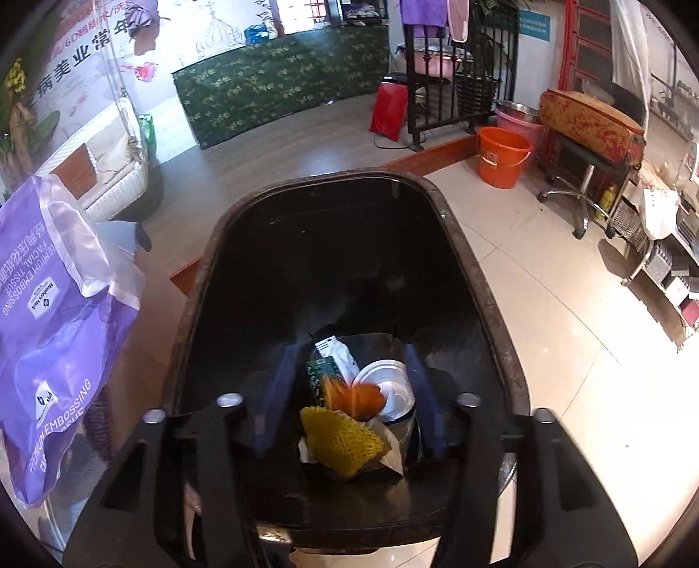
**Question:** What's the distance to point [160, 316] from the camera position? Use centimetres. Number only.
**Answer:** 24.7

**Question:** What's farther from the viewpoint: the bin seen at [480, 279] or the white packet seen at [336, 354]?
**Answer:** white packet

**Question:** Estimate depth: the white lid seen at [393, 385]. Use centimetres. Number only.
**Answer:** 35.7

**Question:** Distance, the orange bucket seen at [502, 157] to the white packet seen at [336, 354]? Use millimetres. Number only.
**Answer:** 1202

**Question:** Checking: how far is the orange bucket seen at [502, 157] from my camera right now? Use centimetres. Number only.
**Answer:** 104.3

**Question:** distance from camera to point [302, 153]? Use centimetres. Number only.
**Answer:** 131.1

